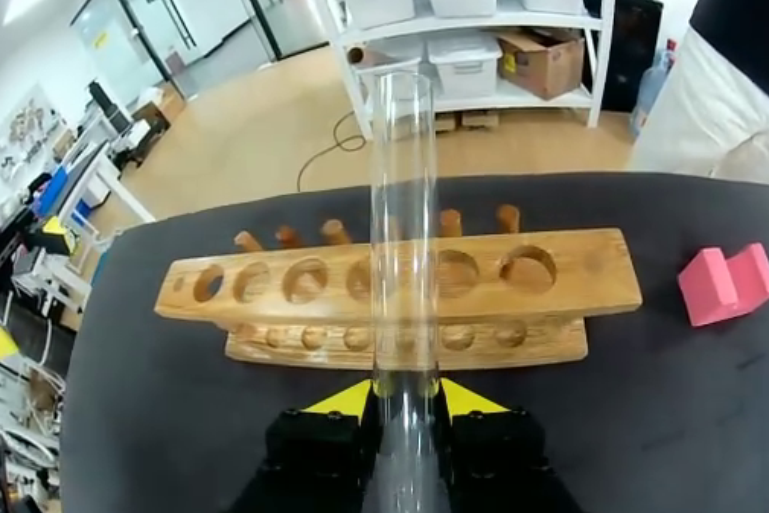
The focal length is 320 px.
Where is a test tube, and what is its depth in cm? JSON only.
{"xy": [402, 154], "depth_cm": 10.1}
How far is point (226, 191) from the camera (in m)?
1.627
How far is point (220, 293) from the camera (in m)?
0.136
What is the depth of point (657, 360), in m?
0.158
